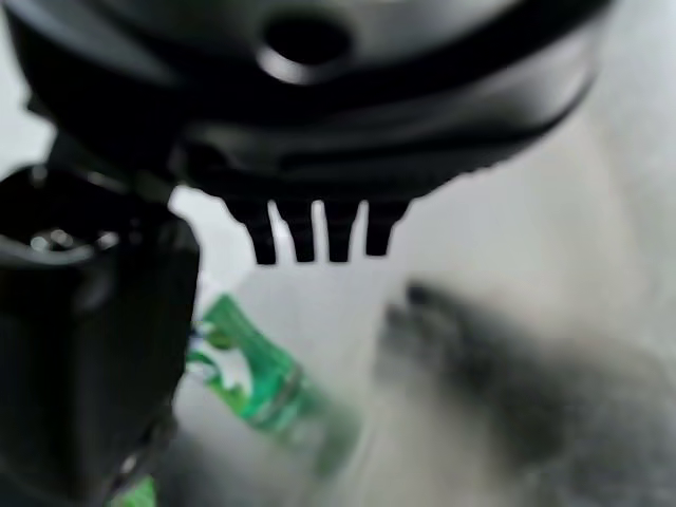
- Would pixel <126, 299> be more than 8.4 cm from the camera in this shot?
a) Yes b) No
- b
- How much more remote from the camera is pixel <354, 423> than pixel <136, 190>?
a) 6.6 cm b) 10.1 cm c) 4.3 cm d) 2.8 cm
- a
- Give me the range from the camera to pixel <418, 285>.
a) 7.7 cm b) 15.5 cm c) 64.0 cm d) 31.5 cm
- b
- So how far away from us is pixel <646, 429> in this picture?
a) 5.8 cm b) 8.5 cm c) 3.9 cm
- b
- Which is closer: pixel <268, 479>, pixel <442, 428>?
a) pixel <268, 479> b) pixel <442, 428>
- b
